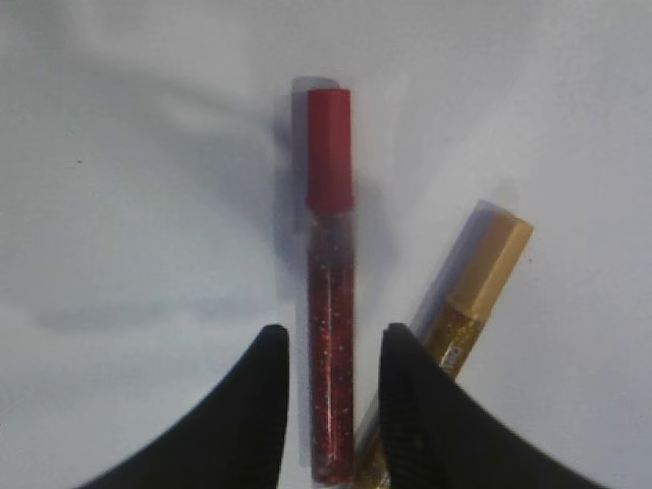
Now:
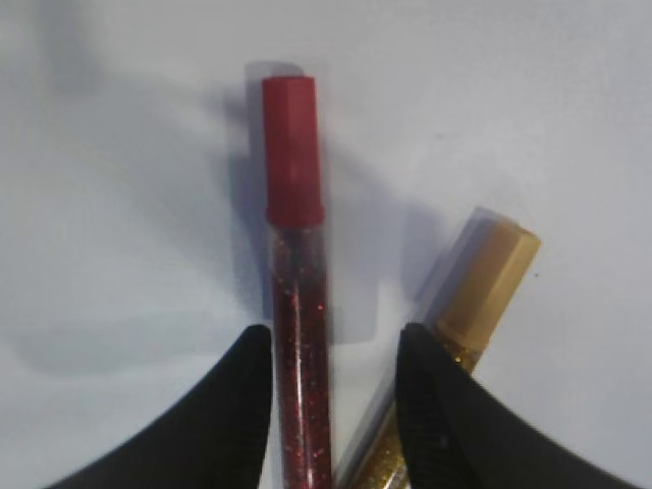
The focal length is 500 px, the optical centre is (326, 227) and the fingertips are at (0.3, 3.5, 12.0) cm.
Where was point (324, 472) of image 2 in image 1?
[347, 430]
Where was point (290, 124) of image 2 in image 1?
[330, 128]
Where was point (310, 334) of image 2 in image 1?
[340, 304]
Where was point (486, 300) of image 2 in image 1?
[487, 278]
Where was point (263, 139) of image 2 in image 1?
[306, 140]
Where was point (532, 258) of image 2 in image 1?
[526, 241]
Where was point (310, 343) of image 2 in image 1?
[340, 312]
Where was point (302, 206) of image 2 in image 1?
[336, 194]
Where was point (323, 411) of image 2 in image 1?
[349, 372]
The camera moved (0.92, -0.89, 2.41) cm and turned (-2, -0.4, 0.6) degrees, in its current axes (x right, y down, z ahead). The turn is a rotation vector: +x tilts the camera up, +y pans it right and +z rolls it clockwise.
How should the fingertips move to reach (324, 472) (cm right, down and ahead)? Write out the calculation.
Match in image 1: (347, 430)
Lens distortion: small
With the camera's turn undone = (347, 430) rotated by (2, 0.4, -0.6) degrees = (352, 410)
Disparity in y = 410 - 472 = -62 px
Pixels from centre = 410 - 227 = 183 px
Depth = (focal length * move down - pixels from centre * move ahead) / disparity = (500 * (-0.89) - 183 * 2.41) / (-62) = (-445 - 441.03) / (-62) = -886.03 / (-62) = 14.3 cm
Right of the camera = (x - centre x) * depth / focal length = (324 - 326) * 14.3 / 500 = -0.1 cm
Down from the camera = (y - centre y) * depth / focal length = (472 - 227) * 14.3 / 500 = 7.0 cm
From the fingertips = (right, down, depth) - fingertips = (-0.1, 7.0, 14.3) - (0.3, 3.5, 12.0) = (-0.4, 3.5, 2.3) cm
Would closing now pinch that exact spot? no
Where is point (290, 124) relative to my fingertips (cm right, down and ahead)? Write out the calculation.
Match in image 1: (330, 128)
Lens distortion: small
With the camera's turn undone = (330, 128) rotated by (2, 0.4, -0.6) degrees = (332, 110)
Disparity in x = 332 - 290 = 42 px
Pixels from centre = 332 - 326 = 6 px
Depth = (focal length * move right - pixels from centre * move ahead) / disparity = (500 * 0.92 - 6 * 2.41) / 42 = (460 - 14.46) / 42 = 445.54 / 42 = 10.6 cm
Right of the camera = (x - centre x) * depth / focal length = (290 - 326) * 10.6 / 500 = -0.8 cm
Down from the camera = (y - centre y) * depth / focal length = (124 - 227) * 10.6 / 500 = -2.2 cm
From the fingertips = (right, down, depth) - fingertips = (-0.8, -2.2, 10.6) - (0.3, 3.5, 12.0) = (-1.1, -5.7, -1.4) cm
Would closing now pinch that exact spot? no
